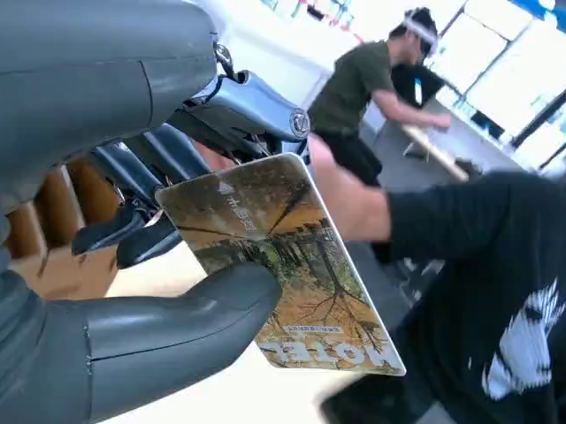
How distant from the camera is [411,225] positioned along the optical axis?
0.519 meters

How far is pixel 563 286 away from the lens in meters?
0.497

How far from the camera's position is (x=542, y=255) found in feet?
1.656

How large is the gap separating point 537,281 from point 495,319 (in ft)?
0.258

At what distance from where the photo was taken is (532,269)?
1.666ft

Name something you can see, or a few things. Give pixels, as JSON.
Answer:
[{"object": "card", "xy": [288, 265]}]

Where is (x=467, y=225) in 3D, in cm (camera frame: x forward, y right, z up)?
(52.6, 25.6, -1.9)

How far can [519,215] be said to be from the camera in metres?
0.521

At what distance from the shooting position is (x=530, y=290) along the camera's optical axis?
0.510m

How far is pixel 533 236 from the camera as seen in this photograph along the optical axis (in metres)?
0.510

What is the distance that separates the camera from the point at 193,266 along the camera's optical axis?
474mm

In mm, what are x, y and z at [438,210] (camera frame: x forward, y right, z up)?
(522, 214, 2)
